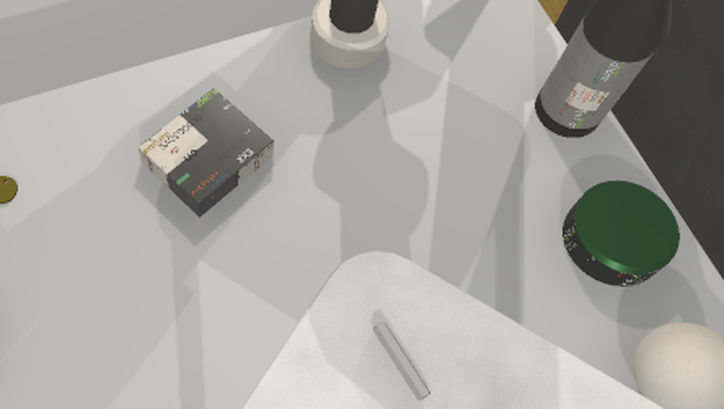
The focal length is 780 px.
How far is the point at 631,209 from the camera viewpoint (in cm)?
67.6

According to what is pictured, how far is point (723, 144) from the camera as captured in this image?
834mm

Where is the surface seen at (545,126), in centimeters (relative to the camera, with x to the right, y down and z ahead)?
(16.4, -7.1, 74.5)

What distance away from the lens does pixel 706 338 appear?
596mm

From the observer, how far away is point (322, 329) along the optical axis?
384mm

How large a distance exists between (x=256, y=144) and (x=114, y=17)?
498 millimetres

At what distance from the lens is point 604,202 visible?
0.675 metres

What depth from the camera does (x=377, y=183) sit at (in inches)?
27.34

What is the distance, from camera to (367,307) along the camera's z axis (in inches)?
15.48

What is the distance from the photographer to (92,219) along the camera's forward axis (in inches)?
25.18

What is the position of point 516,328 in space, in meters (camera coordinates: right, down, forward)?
(0.075, 0.062, 0.400)

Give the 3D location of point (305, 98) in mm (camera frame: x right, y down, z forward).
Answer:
(-53, -97, 725)

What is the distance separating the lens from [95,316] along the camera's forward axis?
1.974ft
